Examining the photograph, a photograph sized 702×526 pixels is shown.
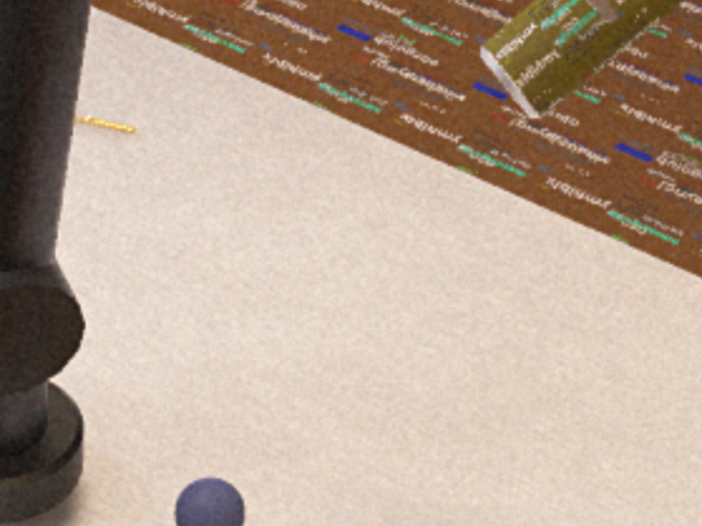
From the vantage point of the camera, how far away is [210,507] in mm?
1044

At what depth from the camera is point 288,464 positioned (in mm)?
1127

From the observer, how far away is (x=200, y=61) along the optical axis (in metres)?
1.453

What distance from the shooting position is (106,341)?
1.196m
